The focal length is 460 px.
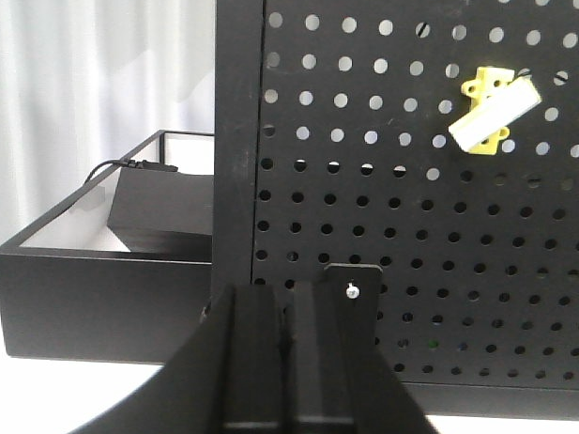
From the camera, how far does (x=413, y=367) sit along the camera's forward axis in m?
0.260

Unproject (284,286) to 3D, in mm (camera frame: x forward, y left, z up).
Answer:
(243, 2, -36)

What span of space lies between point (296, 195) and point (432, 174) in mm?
66

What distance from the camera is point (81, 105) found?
3.028ft

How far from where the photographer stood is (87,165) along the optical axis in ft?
3.153

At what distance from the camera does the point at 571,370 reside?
262 millimetres

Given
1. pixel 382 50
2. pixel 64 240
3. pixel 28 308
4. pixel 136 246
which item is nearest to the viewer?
pixel 382 50

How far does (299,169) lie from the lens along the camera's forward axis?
0.734ft

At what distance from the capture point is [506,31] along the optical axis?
0.651 ft

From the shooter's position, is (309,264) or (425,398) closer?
(309,264)

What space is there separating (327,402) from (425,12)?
0.178m

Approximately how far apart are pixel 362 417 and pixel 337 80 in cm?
16.6

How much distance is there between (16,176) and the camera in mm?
932

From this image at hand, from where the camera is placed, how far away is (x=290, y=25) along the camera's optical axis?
19.8 cm

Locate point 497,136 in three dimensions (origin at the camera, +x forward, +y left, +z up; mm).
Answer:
(206, -92, 36)

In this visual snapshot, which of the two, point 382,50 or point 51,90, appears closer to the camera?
point 382,50

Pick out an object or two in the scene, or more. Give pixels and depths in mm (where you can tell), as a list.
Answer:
- white tabletop [50, 404]: 265 mm
- black box [162, 207]: 284 mm
- yellow knob [492, 108]: 195 mm
- cable [135, 164]
- black tray [86, 283]: 274 mm

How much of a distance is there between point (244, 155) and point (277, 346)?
5.53 inches
